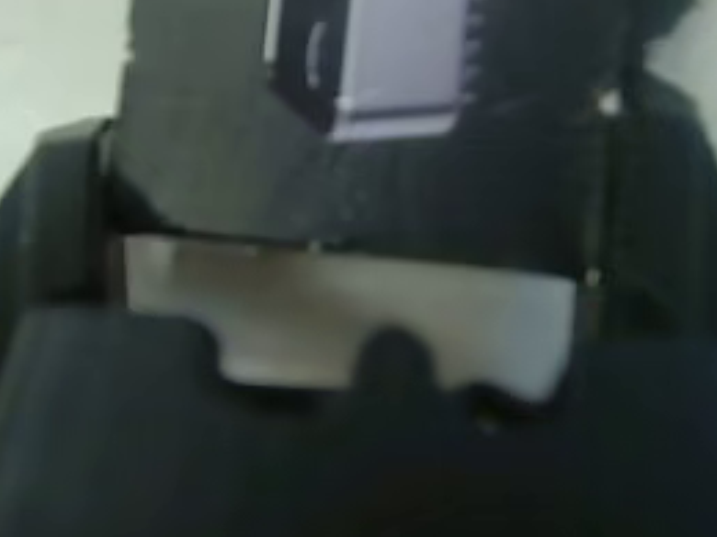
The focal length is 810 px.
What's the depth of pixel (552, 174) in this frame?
3.5 in.
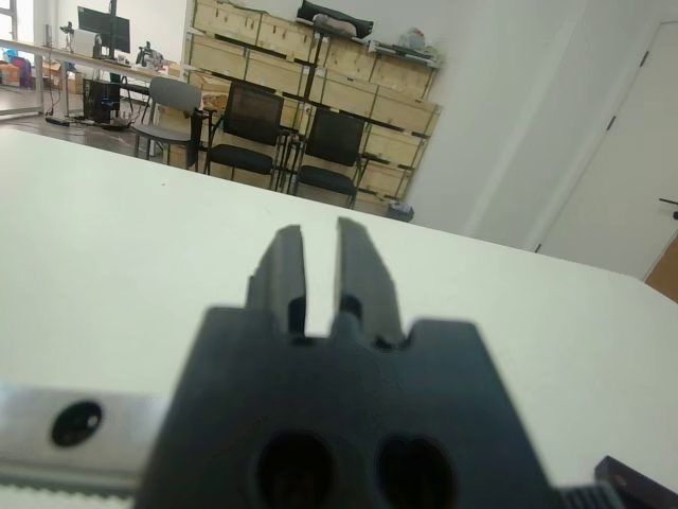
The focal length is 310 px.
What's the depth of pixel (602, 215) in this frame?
75.0 in.
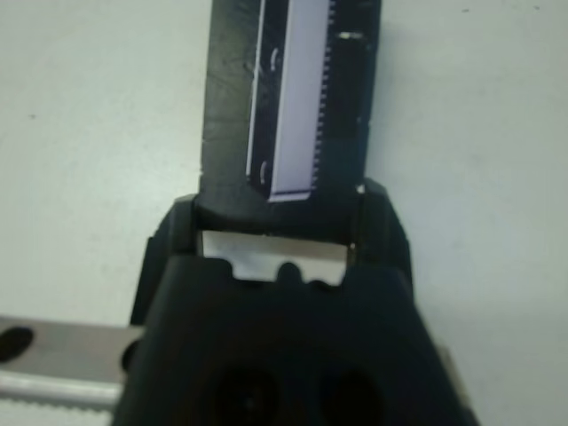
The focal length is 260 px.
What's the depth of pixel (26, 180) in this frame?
5.1 in.
